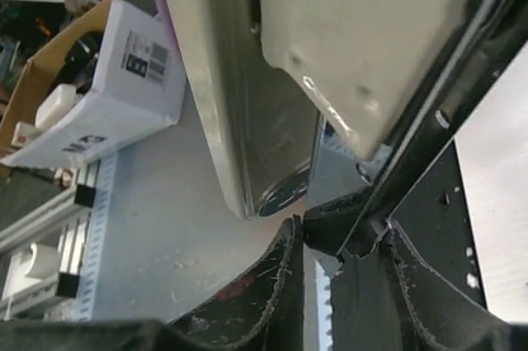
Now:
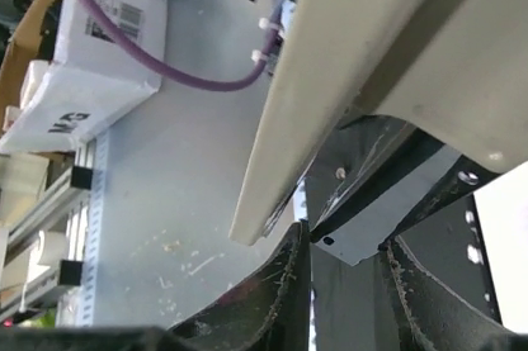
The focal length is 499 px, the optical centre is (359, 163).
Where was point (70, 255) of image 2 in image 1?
[62, 268]
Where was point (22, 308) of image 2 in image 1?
[6, 317]
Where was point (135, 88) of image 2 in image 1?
[156, 119]
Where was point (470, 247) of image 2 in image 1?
[469, 275]
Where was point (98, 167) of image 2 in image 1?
[102, 188]
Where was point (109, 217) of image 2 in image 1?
[113, 234]
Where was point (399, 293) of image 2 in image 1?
on the gripper
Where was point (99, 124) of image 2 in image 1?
[108, 148]
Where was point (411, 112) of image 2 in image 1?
moved
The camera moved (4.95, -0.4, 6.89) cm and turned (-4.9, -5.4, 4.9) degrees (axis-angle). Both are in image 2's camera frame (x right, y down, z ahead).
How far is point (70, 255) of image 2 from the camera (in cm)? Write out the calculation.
Match in image 1: (62, 268)
Lens distortion: small
Without the rotation = (62, 268) rotated by (4.9, 5.4, -4.9) degrees = (134, 242)
Shift in x = 134 - 70 = 64 px
Pixels from centre = 134 - 359 = -225 px
Depth = (focal length * move right - pixels from centre * move ahead) / shift = (499 * 4.95 - (-225) * 6.89) / 64 = (2470.05 - (-1550.25)) / 64 = 4020.3 / 64 = 62.8 cm
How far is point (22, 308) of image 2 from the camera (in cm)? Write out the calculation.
Match in image 1: (6, 317)
Lens distortion: small
Without the rotation = (6, 317) rotated by (4.9, 5.4, -4.9) degrees = (91, 289)
Shift in x = 91 - 22 = 69 px
Pixels from centre = 91 - 359 = -268 px
Depth = (focal length * move right - pixels from centre * move ahead) / shift = (499 * 4.95 - (-268) * 6.89) / 69 = (2470.05 - (-1846.52)) / 69 = 4316.57 / 69 = 62.6 cm
